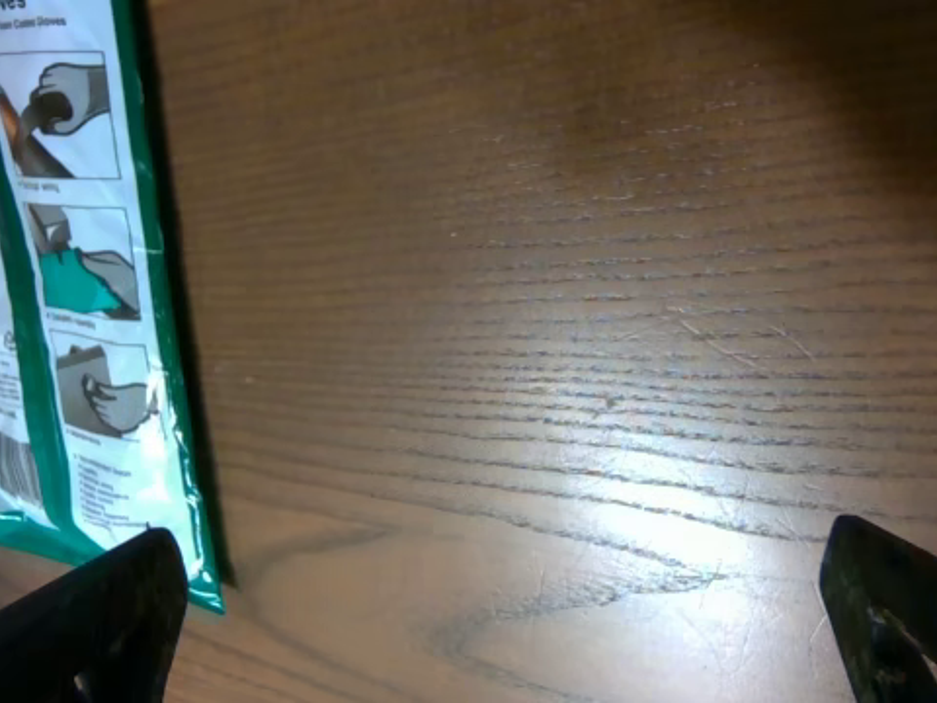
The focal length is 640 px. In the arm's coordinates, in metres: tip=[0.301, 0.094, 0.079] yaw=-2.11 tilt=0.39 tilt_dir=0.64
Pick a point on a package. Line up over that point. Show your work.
Package: at (41, 188)
Going straight down, the gripper lands at: (609, 387)
Offset right in the picture: about -0.195 m
Offset up in the picture: about 0.052 m
Picture right, in the arm's axes = (cos(yaw), sin(yaw)) = (cos(-2.11), sin(-2.11)) = (-0.513, -0.858)
Picture up, in the arm's axes = (-sin(yaw), cos(yaw)) = (0.858, -0.513)
Move = offset right * picture right + offset up * picture up = -0.195 * (-0.513, -0.858) + 0.052 * (0.858, -0.513) = (0.145, 0.141) m
Goal = tip + move = (0.301, 0.094) + (0.145, 0.141) = (0.446, 0.235) m
Distance to move = sqrt(0.145^2 + 0.141^2) = 0.202 m
Lined up already (within 0.02 m)? 0.202 >= 0.02, so no
